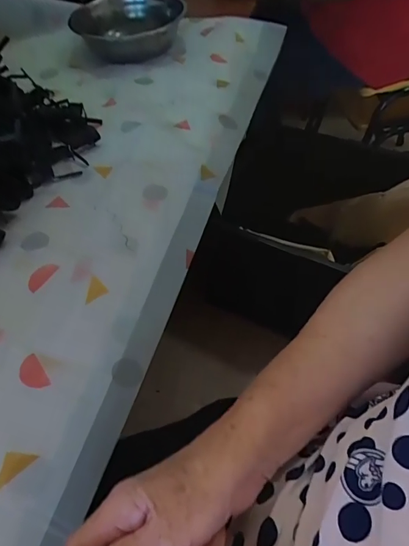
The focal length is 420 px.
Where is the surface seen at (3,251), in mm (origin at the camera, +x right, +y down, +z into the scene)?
(-220, -23, 462)

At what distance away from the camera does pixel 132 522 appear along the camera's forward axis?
0.787ft

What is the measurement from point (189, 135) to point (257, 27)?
34.0 cm

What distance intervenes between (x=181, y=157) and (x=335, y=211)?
0.749 metres

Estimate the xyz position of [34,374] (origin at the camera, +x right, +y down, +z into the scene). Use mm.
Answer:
(-149, 89, 366)

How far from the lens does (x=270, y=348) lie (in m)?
1.020

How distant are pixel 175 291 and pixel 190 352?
571mm

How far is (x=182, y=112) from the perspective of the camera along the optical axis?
2.047 ft

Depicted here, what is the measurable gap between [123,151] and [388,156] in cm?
80.7

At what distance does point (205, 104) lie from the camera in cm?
65.0

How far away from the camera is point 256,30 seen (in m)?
0.782

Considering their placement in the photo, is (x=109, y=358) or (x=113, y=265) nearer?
(x=109, y=358)

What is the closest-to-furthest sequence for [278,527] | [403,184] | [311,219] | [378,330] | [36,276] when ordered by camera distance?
[278,527], [378,330], [36,276], [403,184], [311,219]

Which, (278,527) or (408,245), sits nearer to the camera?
(278,527)

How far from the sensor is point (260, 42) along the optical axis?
0.768 m

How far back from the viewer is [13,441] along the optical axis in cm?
32.9

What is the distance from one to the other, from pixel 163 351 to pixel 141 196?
0.534 meters

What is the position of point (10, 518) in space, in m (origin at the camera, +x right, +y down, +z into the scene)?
(-0.139, 0.175, 0.294)

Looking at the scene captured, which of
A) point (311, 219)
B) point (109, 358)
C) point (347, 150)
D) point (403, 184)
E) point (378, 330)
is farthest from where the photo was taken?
point (311, 219)

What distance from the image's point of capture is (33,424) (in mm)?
337

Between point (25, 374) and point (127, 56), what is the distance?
0.587 metres

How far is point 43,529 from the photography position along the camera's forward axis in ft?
0.955

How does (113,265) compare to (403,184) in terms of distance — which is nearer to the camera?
(113,265)
